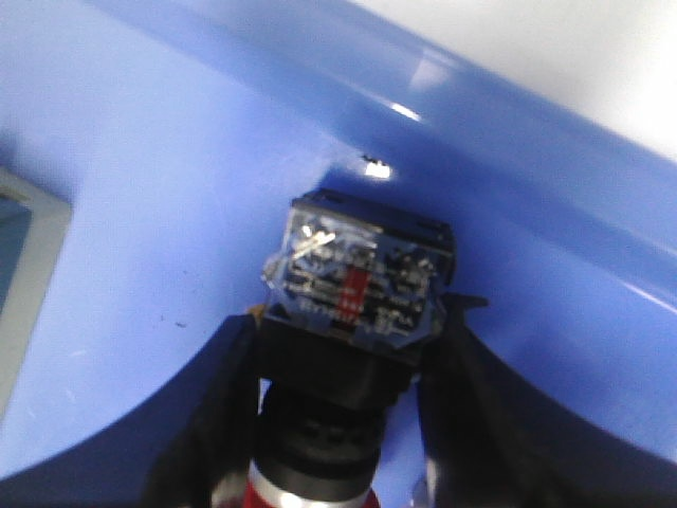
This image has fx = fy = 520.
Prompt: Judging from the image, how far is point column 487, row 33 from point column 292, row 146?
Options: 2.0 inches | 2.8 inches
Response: 2.0 inches

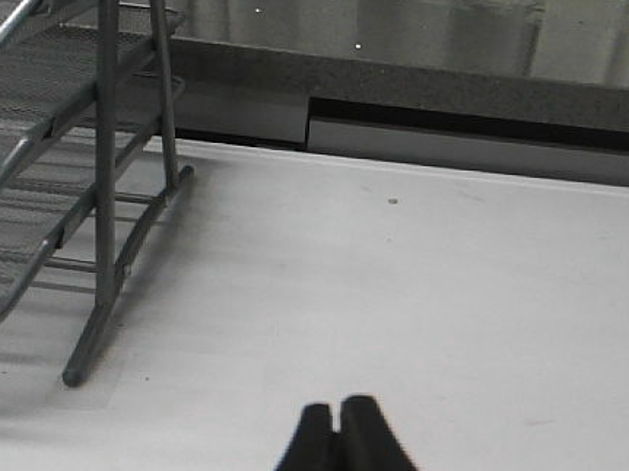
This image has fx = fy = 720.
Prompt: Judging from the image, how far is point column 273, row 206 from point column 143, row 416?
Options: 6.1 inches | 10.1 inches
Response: 10.1 inches

